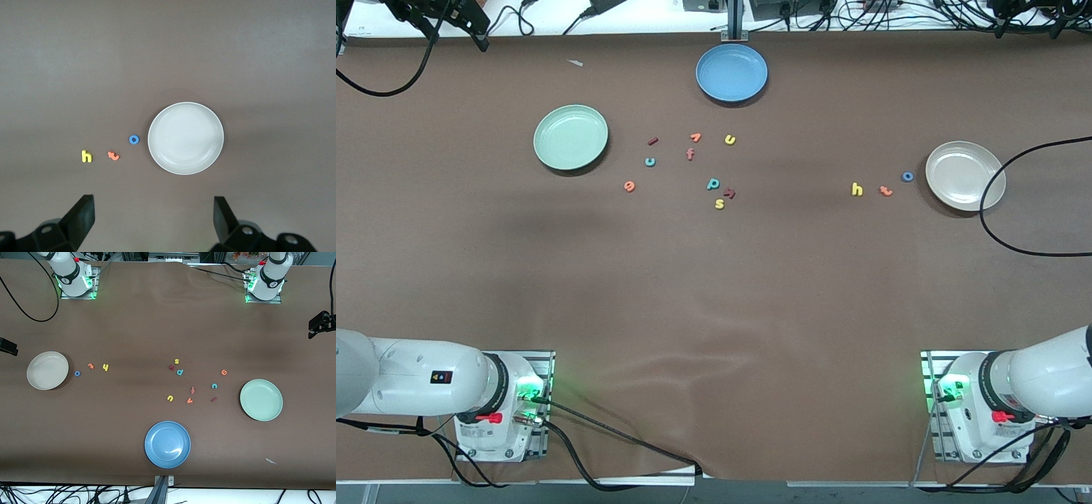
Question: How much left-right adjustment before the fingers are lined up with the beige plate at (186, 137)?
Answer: right: 6.0 cm

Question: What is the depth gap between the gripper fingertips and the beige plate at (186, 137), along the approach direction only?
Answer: approx. 38.4 cm

